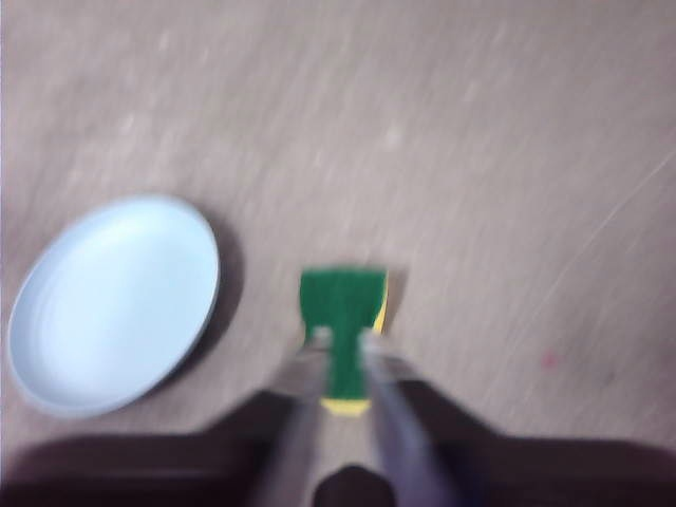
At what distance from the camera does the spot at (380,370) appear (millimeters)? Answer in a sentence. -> From the viewpoint of this photo, the spot at (380,370) is 105 mm away.
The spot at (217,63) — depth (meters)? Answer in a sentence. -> The depth of the spot at (217,63) is 0.57 m.
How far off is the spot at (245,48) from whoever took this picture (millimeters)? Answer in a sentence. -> From where the picture was taken, the spot at (245,48) is about 572 mm away.
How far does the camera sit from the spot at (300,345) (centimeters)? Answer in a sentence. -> Looking through the camera, the spot at (300,345) is about 38 cm away.
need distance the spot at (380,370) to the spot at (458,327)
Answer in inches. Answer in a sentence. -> The distance of the spot at (380,370) from the spot at (458,327) is about 10 in.
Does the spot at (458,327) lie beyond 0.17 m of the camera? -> yes
